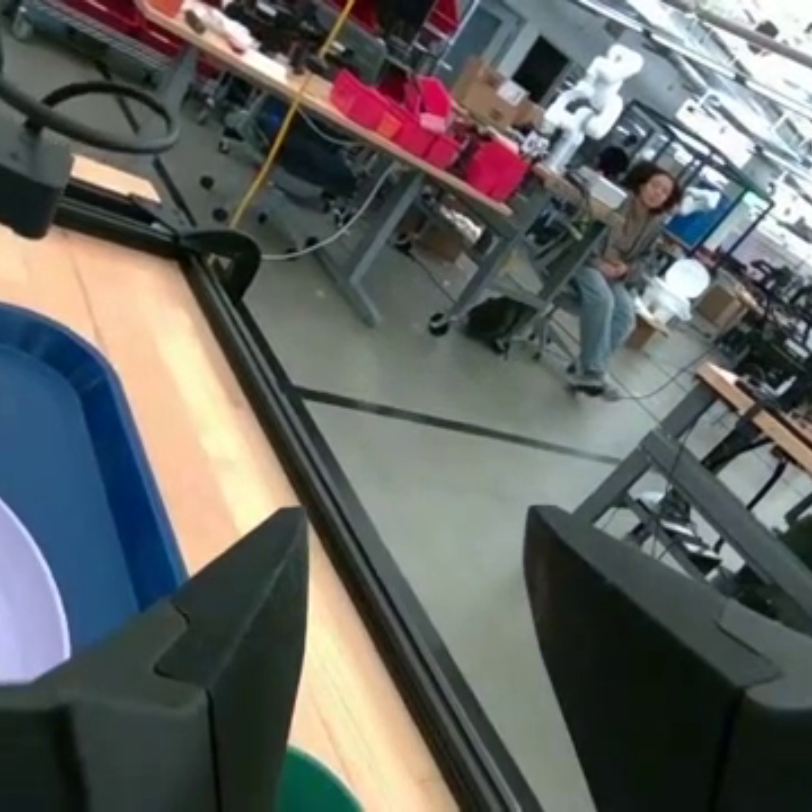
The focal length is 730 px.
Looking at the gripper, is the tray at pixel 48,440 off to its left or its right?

Left

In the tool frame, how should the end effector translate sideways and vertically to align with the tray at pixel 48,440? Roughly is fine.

Left: 184 mm; down: 110 mm

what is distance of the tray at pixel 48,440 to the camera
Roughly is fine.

424 mm

